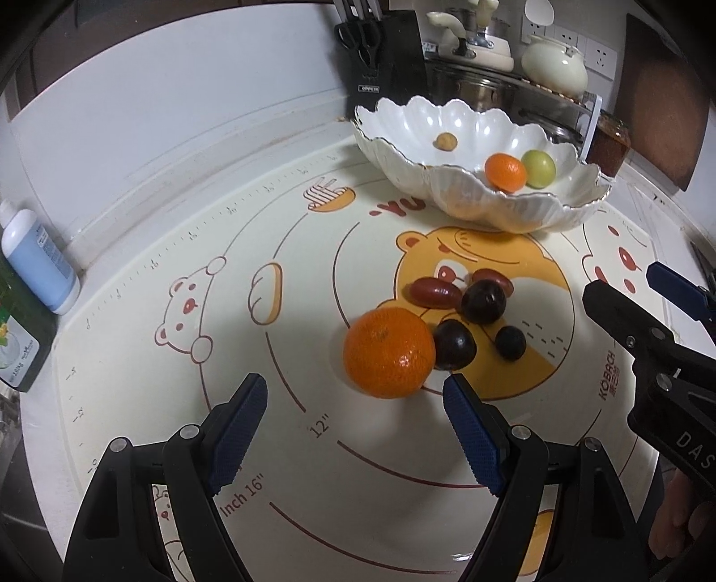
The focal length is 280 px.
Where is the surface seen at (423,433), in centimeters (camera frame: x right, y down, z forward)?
(3.6, 6.7, 12.8)

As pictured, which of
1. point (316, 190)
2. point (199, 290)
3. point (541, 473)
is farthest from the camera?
point (316, 190)

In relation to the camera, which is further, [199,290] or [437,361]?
[199,290]

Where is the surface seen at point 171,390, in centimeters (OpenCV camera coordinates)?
(-11.9, 5.6, 14.3)

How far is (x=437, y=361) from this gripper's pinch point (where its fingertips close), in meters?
0.04

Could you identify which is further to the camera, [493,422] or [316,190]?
[316,190]

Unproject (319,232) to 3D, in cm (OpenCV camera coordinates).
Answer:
(-3.0, -6.0, 22.4)

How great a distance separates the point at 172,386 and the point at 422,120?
1.311ft

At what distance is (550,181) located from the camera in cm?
23.9

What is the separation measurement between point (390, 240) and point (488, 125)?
0.28 meters

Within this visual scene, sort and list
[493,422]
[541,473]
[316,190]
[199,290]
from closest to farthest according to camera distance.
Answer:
[541,473], [493,422], [199,290], [316,190]

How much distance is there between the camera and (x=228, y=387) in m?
0.15

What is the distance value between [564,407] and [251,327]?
20.8 centimetres

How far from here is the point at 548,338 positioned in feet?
0.51

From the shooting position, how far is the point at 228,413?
8.1 centimetres

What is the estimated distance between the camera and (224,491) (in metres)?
0.11

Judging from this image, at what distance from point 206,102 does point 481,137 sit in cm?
38.6

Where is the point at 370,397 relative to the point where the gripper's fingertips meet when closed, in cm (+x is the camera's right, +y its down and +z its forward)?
(0.9, 1.5, 1.1)

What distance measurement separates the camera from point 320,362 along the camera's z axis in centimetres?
15.5

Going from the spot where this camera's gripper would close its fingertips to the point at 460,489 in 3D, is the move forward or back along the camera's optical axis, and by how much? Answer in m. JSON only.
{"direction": "back", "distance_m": 0.023}

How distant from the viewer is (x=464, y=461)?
117 millimetres

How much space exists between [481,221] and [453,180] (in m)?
0.06

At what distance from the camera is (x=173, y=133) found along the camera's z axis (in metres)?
0.25

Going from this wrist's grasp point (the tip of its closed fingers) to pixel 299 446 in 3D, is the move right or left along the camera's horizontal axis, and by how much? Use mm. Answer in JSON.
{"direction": "left", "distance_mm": 28}

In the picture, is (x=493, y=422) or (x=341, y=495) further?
(x=341, y=495)

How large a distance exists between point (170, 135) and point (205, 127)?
0.172 feet

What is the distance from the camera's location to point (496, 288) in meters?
0.15
